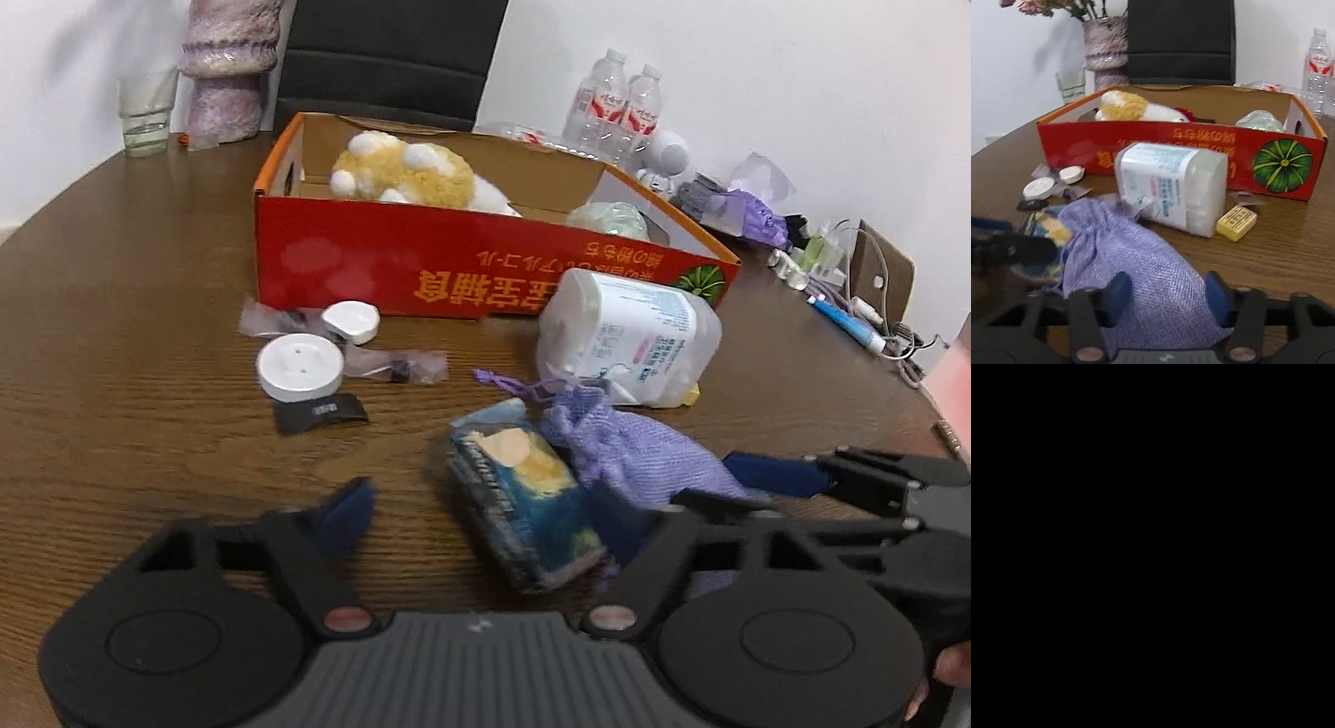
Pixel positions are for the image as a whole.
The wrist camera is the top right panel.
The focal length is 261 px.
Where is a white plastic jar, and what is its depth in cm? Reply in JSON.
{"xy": [1174, 188], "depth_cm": 19.3}
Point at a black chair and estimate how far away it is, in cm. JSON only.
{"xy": [1181, 30], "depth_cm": 48.7}
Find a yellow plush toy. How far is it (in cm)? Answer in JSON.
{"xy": [1132, 106], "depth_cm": 29.5}
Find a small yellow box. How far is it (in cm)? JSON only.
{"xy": [1237, 223], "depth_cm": 21.2}
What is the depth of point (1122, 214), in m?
0.21
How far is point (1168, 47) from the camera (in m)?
0.52
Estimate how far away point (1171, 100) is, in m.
0.45
